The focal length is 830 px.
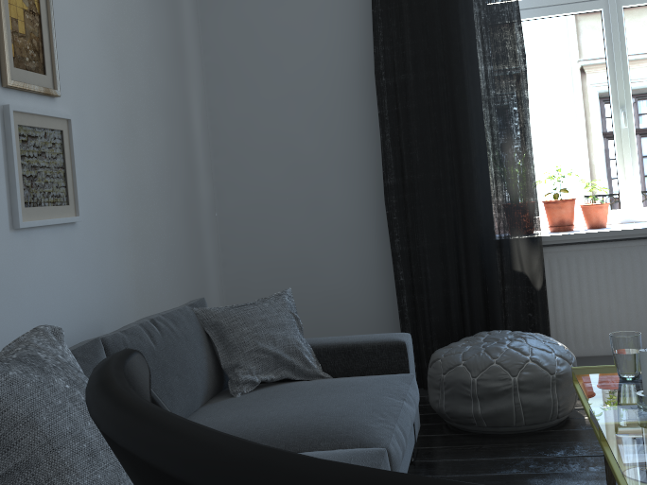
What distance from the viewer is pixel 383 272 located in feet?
15.1

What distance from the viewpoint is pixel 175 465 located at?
0.26 metres

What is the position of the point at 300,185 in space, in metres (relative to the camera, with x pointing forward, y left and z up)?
(4.66, 0.13, 0.32)

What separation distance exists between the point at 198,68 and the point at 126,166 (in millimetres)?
1231

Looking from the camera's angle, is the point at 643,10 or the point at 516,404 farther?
the point at 643,10

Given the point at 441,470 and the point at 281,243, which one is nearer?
the point at 441,470

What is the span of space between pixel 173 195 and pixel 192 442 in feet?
12.9

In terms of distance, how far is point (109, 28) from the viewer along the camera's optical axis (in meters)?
3.52

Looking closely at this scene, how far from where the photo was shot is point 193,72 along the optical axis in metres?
4.55

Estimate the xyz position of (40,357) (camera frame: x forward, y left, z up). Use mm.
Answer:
(1835, 618, -250)

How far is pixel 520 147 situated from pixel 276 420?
7.37 feet

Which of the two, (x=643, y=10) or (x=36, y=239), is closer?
(x=36, y=239)

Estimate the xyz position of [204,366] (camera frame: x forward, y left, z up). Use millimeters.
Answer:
(3087, 435, -452)

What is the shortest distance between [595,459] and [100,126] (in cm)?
233

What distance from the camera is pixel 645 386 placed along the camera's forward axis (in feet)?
7.73

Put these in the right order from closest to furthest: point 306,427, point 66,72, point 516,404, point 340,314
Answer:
point 306,427 → point 66,72 → point 516,404 → point 340,314

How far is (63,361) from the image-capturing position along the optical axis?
188cm

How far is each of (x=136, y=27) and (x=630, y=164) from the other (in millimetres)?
2850

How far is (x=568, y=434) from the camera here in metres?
3.53

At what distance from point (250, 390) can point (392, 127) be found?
1838mm

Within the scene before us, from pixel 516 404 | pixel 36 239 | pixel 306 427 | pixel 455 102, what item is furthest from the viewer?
pixel 455 102

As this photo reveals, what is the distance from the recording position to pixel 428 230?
4.39 m

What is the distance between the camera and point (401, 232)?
14.6 feet
